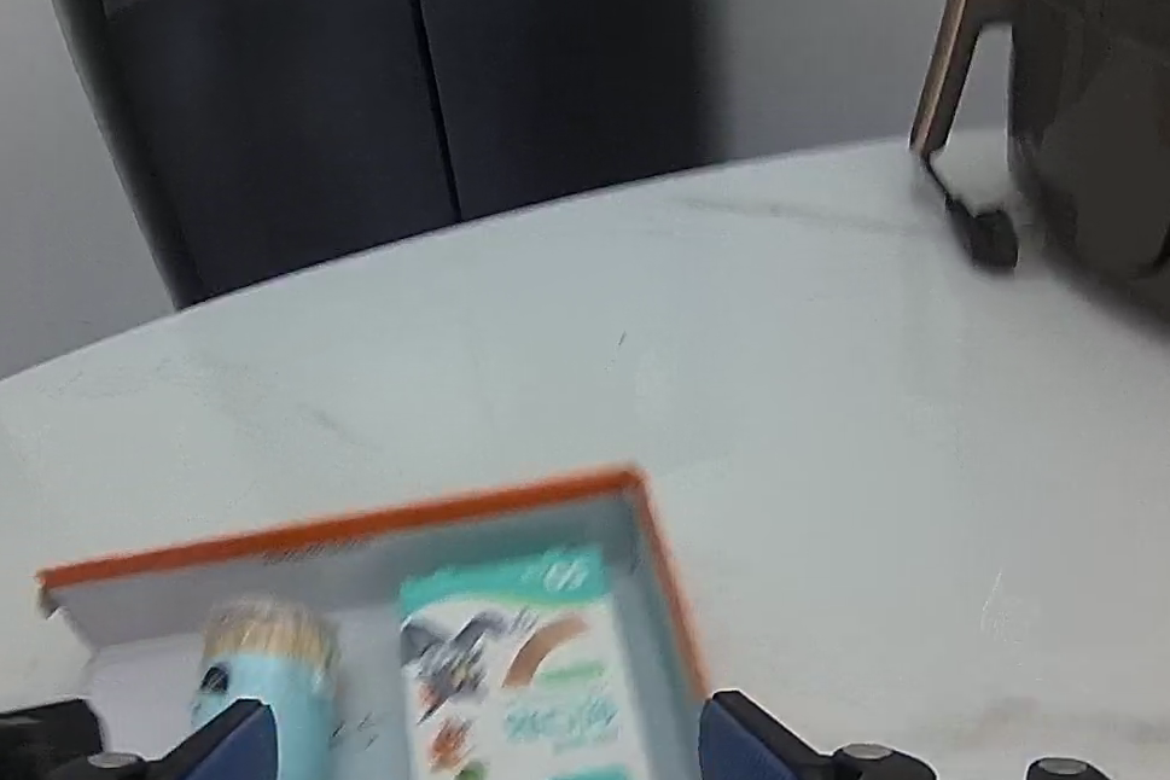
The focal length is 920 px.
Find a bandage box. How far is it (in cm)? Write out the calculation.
Location: (524, 714)
Edge pixels: (406, 733), (635, 693)
Apparent size = sqrt((635 - 406)**2 + (733 - 693)**2) = 232 px
Physical size ~ 6.4 cm
Distance from the camera = focal length * physical size / apparent size = 920 * 6.4 / 232 = 25.4 cm
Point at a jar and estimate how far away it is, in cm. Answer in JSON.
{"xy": [302, 757], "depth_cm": 26.0}
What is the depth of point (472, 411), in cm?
38.9
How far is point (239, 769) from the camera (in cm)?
11.4
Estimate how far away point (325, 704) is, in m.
0.280
